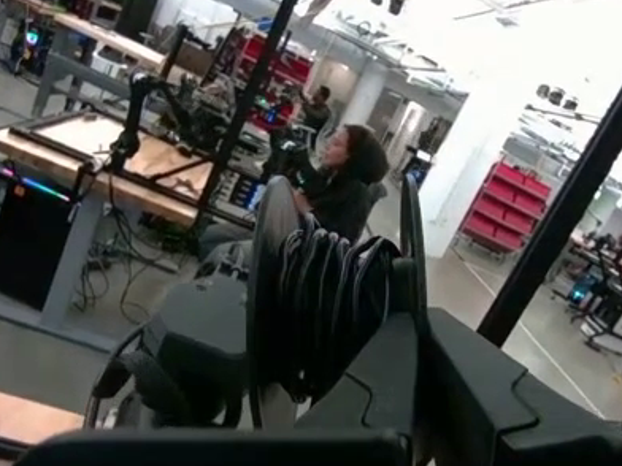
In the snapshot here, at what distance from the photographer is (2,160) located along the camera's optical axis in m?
2.31

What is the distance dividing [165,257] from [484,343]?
316.5cm

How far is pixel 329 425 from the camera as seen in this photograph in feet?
0.20

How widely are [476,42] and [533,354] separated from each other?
3.17 meters

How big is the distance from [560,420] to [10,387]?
2248mm

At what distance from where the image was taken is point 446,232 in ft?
17.27

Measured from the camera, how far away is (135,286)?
2.87m

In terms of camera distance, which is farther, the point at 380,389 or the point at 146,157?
the point at 146,157

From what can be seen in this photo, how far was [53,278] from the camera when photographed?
2.32 m

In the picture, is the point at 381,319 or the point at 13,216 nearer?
the point at 381,319

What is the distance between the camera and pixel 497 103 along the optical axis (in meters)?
4.96

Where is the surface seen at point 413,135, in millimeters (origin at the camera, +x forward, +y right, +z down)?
(5457, 1113, -1048)

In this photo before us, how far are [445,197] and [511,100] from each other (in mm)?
1162

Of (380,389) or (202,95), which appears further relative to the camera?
(202,95)

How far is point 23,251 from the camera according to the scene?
233.1 centimetres

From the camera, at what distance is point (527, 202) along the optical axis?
5.20 m

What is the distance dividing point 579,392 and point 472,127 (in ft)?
8.82

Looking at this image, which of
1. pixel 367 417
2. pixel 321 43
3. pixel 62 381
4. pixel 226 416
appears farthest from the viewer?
pixel 321 43

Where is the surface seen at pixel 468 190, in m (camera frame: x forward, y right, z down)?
(5.135, 1.630, -0.432)

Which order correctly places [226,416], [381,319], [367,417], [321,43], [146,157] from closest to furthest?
[367,417], [381,319], [226,416], [146,157], [321,43]

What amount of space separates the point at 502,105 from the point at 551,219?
15.628 feet

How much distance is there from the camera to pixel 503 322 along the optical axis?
2.240ft

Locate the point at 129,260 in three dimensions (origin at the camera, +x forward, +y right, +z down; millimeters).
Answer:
(3025, -1007, 159)
